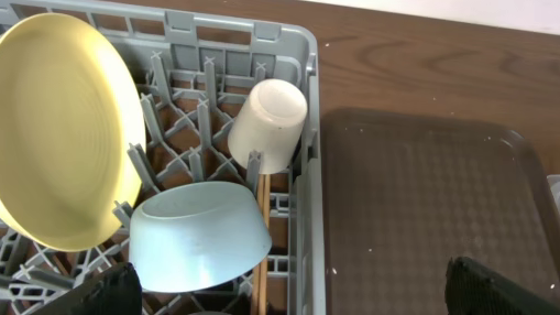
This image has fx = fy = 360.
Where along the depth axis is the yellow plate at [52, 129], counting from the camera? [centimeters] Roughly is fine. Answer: about 28 cm
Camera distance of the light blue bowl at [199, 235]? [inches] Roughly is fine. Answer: about 10 in
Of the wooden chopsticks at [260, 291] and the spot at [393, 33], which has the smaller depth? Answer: the wooden chopsticks at [260, 291]
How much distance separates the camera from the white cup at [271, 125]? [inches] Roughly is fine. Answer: about 13 in
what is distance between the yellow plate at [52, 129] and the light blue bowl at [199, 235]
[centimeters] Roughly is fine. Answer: about 15 cm
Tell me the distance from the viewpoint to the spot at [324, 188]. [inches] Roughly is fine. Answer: about 16 in
